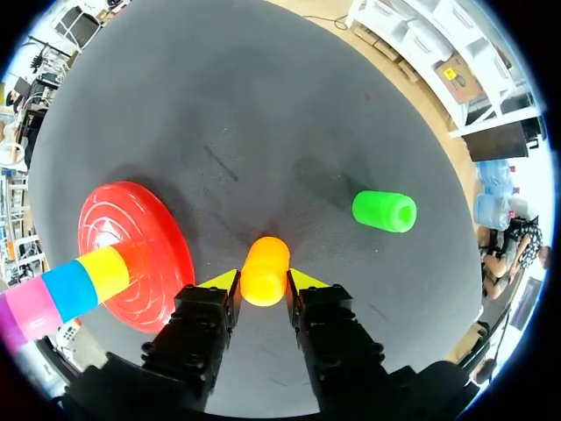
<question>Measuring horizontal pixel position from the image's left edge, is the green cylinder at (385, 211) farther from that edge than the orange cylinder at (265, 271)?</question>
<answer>yes</answer>
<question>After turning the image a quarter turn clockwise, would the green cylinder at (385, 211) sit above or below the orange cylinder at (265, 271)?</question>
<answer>below</answer>
